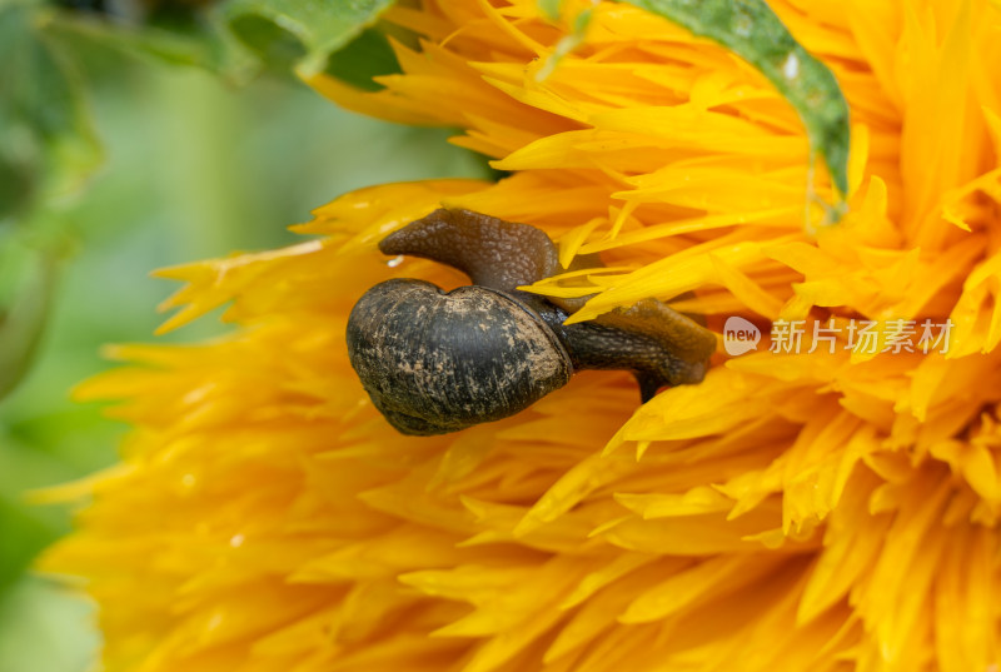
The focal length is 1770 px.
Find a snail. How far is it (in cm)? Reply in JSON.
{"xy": [499, 329], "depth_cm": 21.2}
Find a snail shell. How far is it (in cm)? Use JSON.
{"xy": [452, 354], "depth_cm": 20.9}
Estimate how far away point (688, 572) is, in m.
0.234
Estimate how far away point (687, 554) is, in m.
0.233
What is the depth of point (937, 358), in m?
0.219
